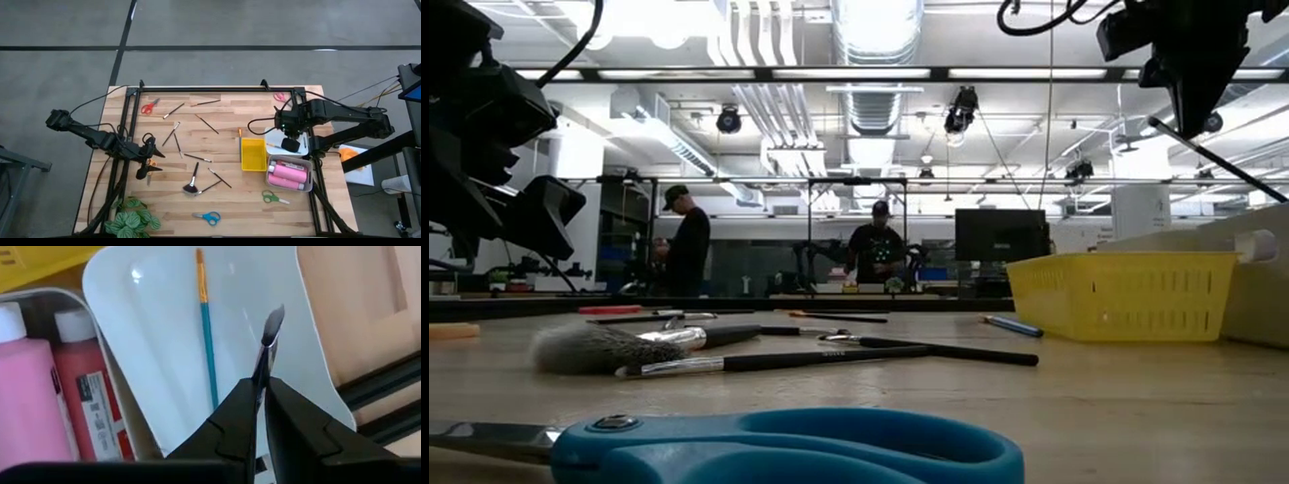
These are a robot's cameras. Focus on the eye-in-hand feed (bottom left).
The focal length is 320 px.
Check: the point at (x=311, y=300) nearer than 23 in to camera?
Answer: Yes.
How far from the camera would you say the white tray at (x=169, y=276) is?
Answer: It's roughly 10.4 in from the lens.
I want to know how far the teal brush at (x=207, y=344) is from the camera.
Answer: The teal brush at (x=207, y=344) sits about 11.0 in away.
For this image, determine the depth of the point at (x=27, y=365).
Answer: Roughly 8.2 in.
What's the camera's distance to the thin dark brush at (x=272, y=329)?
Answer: Close to 4.2 in.
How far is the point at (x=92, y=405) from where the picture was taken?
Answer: The camera is 9.6 in from the point at (x=92, y=405).
